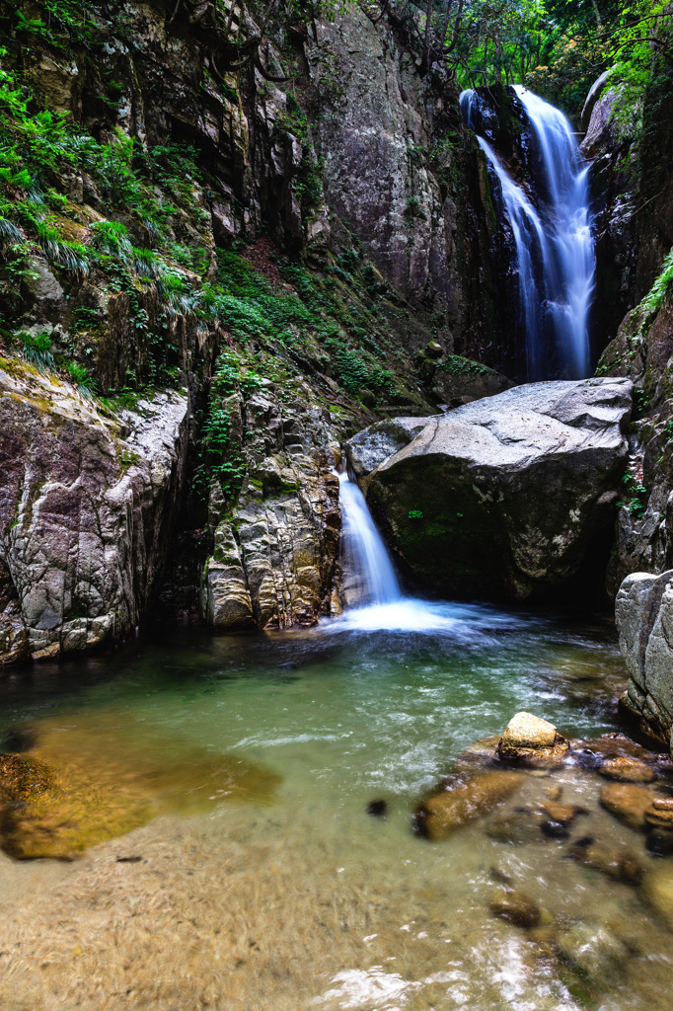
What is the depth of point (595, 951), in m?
1.95
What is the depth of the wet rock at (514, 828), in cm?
272.1
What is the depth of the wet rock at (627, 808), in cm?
288.1
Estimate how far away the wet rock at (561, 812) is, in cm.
283.4
